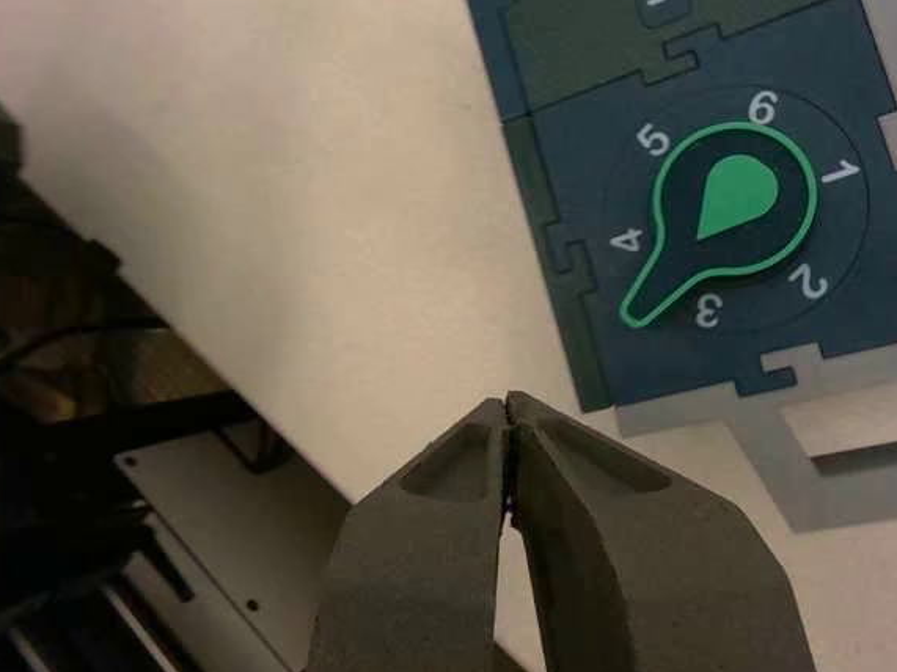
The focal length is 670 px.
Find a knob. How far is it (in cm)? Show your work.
Pixel: (731, 214)
Edge pixels: (672, 150), (731, 274)
Apparent span = √((731 - 672)² + (274 - 150)²) = 137 px
Physical span ≈ 3.9 cm
Depth = focal length × physical span / apparent span = 670 × 3.9 / 137 = 19.1 cm
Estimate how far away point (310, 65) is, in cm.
34.8
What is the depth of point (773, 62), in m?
0.197
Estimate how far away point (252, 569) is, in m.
0.491
